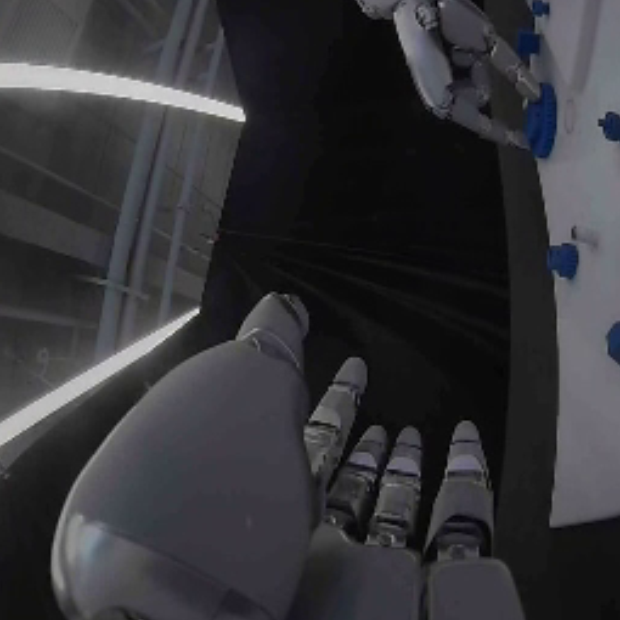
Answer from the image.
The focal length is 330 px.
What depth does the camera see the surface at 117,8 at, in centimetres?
186.1cm
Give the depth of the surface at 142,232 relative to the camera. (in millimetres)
1998mm
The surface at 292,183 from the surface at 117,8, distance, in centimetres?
198.3cm
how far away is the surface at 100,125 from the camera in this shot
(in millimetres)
1867mm
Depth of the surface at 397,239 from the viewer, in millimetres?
1152mm
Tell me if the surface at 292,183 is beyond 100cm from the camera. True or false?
true
